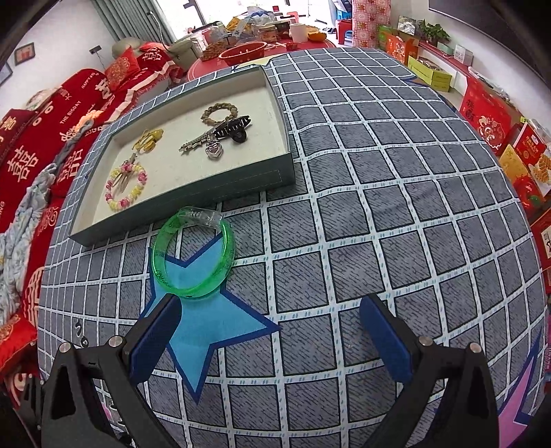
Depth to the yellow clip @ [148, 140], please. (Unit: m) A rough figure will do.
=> Roughly 0.27 m.
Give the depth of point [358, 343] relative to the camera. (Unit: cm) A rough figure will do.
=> The camera is 11 cm from point [358, 343].
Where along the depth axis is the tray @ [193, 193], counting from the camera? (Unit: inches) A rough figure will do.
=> Close to 6 in.
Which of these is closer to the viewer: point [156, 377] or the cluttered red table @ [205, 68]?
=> Point [156, 377].
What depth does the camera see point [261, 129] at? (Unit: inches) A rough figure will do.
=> It's 8 in away.
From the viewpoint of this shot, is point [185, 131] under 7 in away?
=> No.
